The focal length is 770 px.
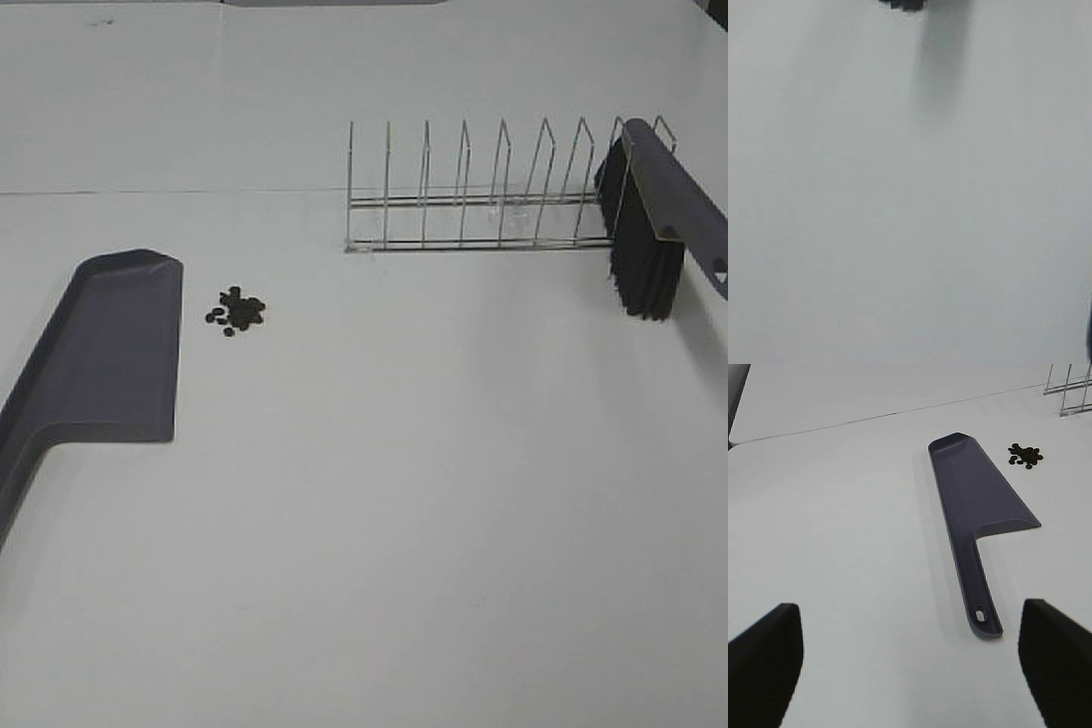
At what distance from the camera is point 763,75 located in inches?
19.37

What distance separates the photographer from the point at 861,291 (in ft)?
1.319

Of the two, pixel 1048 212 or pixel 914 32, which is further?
pixel 914 32

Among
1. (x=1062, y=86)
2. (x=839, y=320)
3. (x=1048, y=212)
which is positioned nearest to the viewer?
(x=839, y=320)

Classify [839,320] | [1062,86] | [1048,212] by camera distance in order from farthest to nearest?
[1062,86], [1048,212], [839,320]

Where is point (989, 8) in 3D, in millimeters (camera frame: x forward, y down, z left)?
(561, -127, -59)

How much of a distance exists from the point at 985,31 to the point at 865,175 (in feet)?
0.527

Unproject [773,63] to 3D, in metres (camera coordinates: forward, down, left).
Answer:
(0.500, -0.078, 0.091)

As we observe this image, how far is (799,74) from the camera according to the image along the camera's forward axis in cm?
49.6

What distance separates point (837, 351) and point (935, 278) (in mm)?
65

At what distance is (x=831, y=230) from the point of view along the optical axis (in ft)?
1.386

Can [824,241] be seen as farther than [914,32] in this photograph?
No

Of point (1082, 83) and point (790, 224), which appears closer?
point (790, 224)

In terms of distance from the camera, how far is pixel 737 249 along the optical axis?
40.9 cm

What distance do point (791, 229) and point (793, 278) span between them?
0.030 metres

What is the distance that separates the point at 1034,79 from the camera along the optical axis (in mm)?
517

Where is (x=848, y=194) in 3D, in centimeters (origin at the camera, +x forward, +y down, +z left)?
(43.9, 0.7, 3.5)

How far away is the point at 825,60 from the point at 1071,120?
0.163 meters

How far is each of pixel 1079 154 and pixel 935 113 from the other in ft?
0.292

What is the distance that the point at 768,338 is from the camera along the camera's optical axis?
1.247 ft

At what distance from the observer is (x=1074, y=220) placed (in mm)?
446

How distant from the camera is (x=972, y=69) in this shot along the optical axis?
0.516m

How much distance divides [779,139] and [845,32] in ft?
0.358
